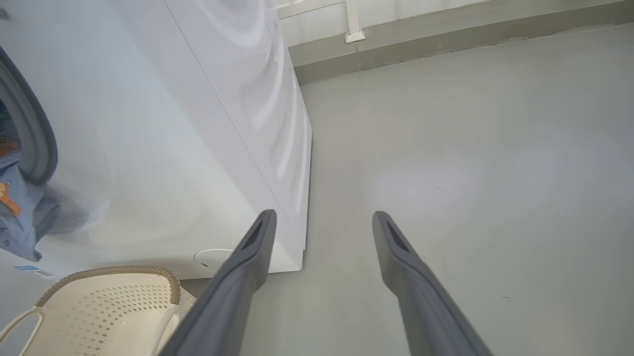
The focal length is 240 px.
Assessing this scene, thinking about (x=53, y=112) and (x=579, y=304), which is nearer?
(x=53, y=112)

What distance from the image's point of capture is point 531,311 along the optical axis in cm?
26.9

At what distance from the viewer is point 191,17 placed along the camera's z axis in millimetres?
170

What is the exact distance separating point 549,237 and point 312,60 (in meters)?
0.628

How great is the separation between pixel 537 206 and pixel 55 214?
0.609m

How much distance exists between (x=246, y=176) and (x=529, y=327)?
35.1cm

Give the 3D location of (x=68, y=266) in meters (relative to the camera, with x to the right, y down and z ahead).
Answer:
(-0.371, 0.134, 0.346)

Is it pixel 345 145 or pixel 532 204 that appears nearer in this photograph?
pixel 532 204

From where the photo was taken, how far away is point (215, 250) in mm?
298

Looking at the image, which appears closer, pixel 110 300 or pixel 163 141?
pixel 163 141

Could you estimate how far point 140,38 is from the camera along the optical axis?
0.419ft

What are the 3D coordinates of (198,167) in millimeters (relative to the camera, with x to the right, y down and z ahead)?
(-91, -8, 189)

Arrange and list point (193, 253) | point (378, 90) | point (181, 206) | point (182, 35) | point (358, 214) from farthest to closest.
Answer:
point (378, 90), point (358, 214), point (193, 253), point (181, 206), point (182, 35)

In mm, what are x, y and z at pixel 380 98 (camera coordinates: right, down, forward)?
(155, -191, 587)

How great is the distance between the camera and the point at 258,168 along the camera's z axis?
0.253 m

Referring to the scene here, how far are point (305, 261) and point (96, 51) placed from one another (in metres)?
0.338

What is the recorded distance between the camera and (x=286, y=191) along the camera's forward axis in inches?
12.88

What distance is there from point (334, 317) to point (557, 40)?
2.708ft

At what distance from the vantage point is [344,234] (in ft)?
1.282

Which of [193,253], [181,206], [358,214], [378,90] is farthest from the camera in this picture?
[378,90]

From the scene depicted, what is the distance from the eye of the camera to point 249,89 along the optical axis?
0.254 meters

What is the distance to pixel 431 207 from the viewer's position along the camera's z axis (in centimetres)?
38.2

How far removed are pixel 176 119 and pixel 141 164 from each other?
6.3cm
